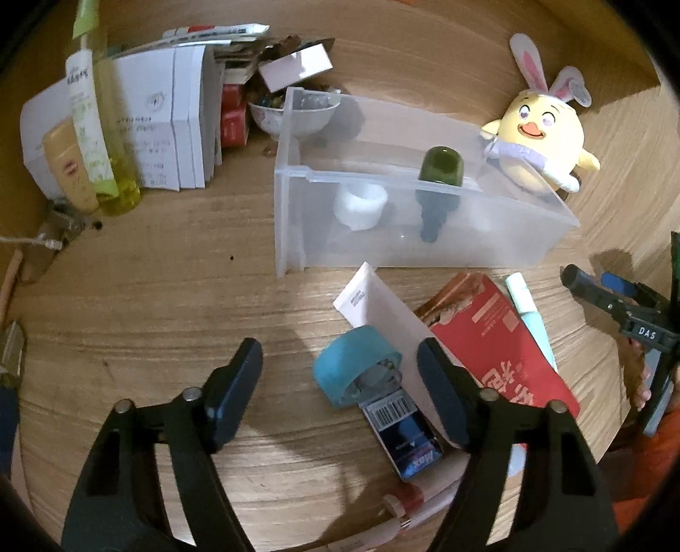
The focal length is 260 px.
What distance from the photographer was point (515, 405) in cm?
6.4

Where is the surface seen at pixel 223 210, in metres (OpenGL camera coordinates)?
(-0.095, 0.053, -0.195)

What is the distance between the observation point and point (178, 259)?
160 mm

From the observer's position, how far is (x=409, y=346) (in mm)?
124

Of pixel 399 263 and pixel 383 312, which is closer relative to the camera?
pixel 383 312

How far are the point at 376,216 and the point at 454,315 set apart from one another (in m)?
0.07

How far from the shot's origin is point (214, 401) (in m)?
0.07

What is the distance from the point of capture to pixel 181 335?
130mm

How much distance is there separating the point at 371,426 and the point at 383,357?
4.5 centimetres

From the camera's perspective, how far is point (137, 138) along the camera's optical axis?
151 millimetres

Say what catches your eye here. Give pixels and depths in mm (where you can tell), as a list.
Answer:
- dark blue packet (403, 429): 113 mm
- green bottle (440, 169): 183 mm
- white roll (361, 205): 128 mm
- tall yellow spray bottle (102, 140)
- blue tape roll (351, 365): 103 mm
- red packet (501, 340): 126 mm

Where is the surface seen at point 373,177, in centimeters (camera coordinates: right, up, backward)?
(1.6, 4.5, -11.6)

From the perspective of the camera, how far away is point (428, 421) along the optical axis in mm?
116

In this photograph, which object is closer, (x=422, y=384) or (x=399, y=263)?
(x=422, y=384)

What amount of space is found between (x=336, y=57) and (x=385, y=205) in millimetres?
281

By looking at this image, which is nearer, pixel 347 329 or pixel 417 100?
pixel 347 329

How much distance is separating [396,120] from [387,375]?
9.53 inches

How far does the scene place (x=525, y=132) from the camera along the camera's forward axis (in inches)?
10.89
